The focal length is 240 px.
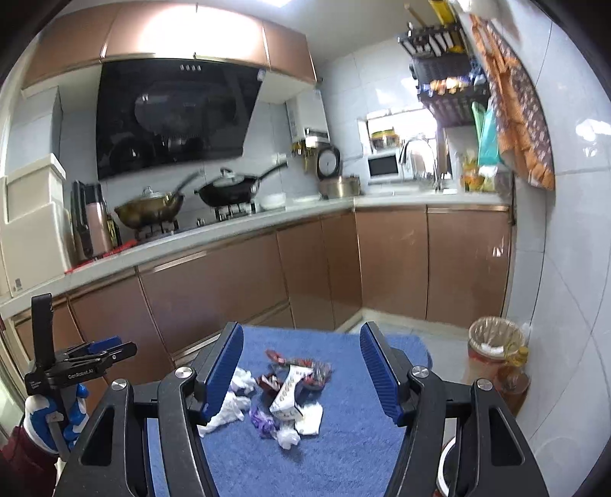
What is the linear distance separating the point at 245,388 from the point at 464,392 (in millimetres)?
481

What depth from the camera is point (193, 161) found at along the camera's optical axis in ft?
3.81

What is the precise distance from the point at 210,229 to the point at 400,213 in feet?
3.09

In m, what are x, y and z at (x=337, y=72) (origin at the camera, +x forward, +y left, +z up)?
(1.564, -0.318, 1.739)

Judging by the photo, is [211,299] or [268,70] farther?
[268,70]

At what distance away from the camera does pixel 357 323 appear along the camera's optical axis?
1.51 m

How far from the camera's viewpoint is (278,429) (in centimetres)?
34.7

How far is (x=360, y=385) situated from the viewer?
0.44 meters

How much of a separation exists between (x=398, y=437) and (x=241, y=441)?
27.9 cm

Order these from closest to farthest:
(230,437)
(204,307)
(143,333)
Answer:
(230,437) < (143,333) < (204,307)

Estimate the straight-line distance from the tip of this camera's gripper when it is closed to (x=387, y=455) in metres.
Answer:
0.33

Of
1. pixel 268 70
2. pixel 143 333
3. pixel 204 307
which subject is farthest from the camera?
pixel 268 70

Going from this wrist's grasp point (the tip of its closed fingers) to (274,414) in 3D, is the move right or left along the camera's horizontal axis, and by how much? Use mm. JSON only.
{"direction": "left", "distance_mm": 49}

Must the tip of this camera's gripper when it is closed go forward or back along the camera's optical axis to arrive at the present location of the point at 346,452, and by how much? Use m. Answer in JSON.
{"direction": "forward", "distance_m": 0.161}

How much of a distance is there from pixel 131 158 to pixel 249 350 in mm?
1113

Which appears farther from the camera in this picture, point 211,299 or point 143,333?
point 211,299

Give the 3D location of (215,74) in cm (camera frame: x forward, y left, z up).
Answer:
(82.6, 43.1, 95.8)

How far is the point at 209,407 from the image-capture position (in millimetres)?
67

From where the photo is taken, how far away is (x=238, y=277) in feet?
2.82

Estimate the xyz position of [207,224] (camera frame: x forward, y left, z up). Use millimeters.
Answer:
(860, 368, 161)

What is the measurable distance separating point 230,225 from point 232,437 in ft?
2.18

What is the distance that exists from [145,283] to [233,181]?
62.0cm

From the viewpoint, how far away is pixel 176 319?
693mm

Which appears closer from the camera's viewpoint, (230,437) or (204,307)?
(230,437)

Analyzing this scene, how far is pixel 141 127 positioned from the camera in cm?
80.6

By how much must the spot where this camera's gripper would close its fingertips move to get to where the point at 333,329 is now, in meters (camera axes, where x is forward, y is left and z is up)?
(1.192, -0.183, -0.331)

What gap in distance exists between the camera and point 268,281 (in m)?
0.96
